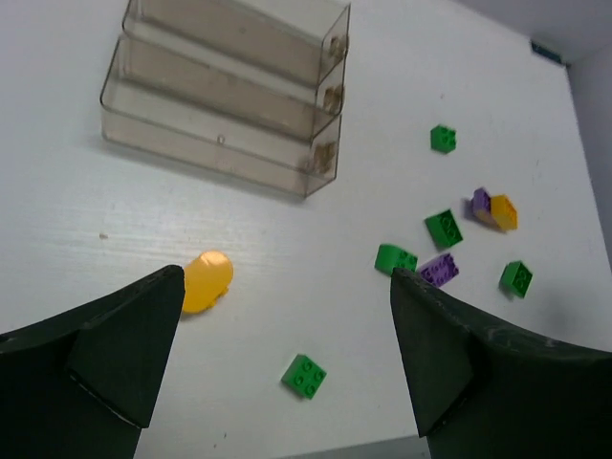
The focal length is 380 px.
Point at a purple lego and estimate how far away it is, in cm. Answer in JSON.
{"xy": [441, 270], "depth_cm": 48.9}
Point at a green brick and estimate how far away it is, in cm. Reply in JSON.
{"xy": [517, 277], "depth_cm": 54.7}
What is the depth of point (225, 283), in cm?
35.1
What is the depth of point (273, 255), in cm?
41.2
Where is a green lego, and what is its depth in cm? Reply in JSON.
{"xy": [304, 375], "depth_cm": 37.7}
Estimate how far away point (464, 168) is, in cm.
58.4
